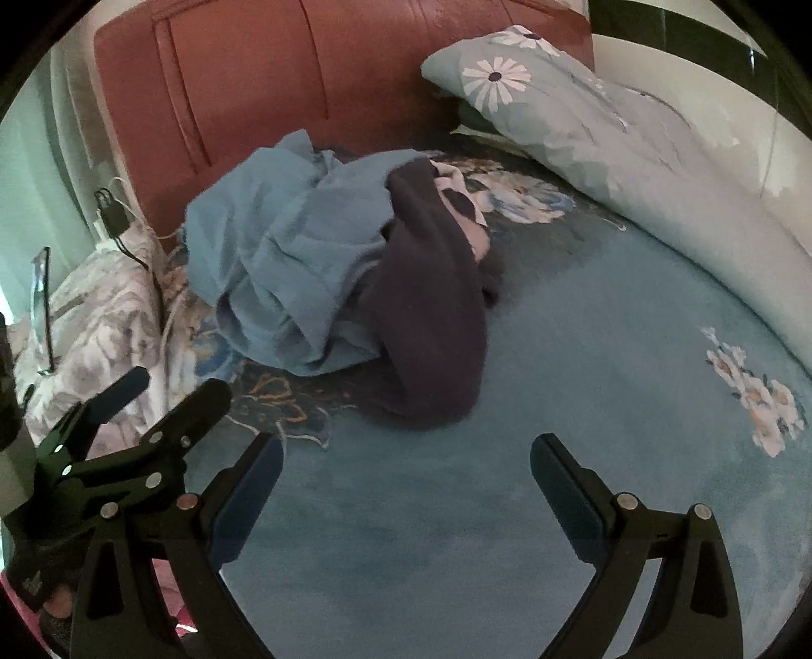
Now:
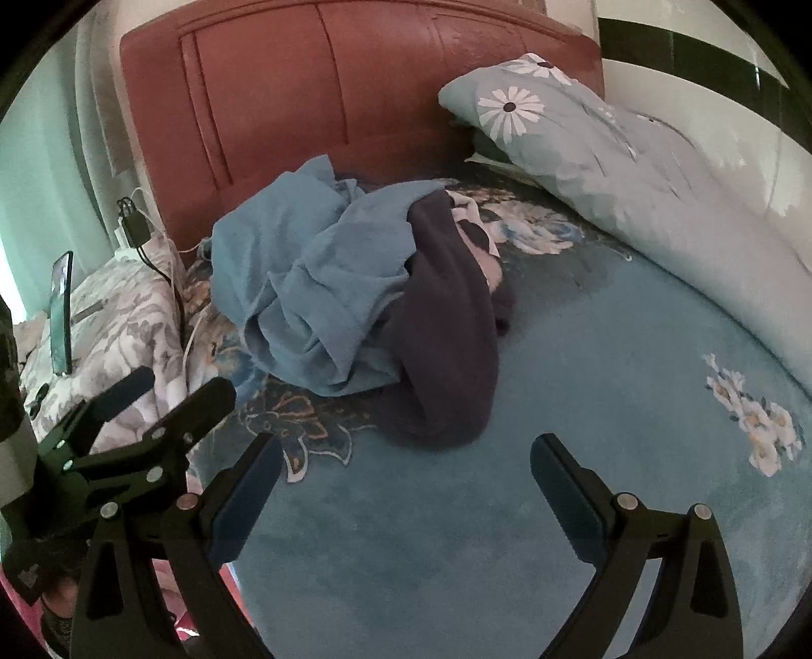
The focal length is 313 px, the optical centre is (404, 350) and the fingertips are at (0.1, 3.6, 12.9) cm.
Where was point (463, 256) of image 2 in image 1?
[447, 224]
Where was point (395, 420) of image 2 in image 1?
[375, 400]
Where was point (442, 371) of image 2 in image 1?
[423, 344]
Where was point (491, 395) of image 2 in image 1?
[479, 370]
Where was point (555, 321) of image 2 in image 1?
[547, 291]
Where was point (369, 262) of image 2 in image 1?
[341, 229]
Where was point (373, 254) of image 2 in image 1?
[346, 221]
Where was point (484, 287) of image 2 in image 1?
[470, 255]
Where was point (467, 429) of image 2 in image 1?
[453, 407]
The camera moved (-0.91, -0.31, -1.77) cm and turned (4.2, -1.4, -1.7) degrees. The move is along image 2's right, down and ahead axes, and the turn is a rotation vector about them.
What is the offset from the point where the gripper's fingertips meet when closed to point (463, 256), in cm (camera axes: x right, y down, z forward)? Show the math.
In image 1: (447, 224)
Lens distortion: small
Corrected for the turn = (447, 224) rotated by (-4.2, 1.4, 1.7) degrees = (457, 251)
Disparity in x = 457 − 463 = -6 px, too small to triangulate
Depth by eye ≈ 28.1 cm
Right of the camera ≈ 5.6 cm
Down from the camera ≈ -8.8 cm
Offset = (right, down, depth) − fingertips = (5.6, -8.8, 28.1) − (0.1, 3.6, 12.9) = (5.5, -12.4, 15.2) cm
Would the fingertips close on that exact spot? no
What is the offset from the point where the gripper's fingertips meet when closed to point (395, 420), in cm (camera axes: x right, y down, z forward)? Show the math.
In image 1: (375, 400)
Lens distortion: small
Corrected for the turn = (375, 400) rotated by (-4.2, 1.4, 1.7) degrees = (381, 423)
Disparity in x = 381 − 395 = -14 px
Pixels from centre = 381 − 404 = -23 px
Depth = (focal length × move right − pixels from centre × move ahead) ÷ disparity = (313 × (-0.91) − (-23) × (-1.77)) ÷ (-14) = (-284.83 − 40.71) ÷ (-14) = -325.54 ÷ (-14) = 23.3 cm
Right of the camera ≈ -0.7 cm
Down from the camera ≈ 5.4 cm
Offset = (right, down, depth) − fingertips = (-0.7, 5.4, 23.3) − (0.1, 3.6, 12.9) = (-0.8, 1.8, 10.4) cm
Would the fingertips close on that exact spot? no
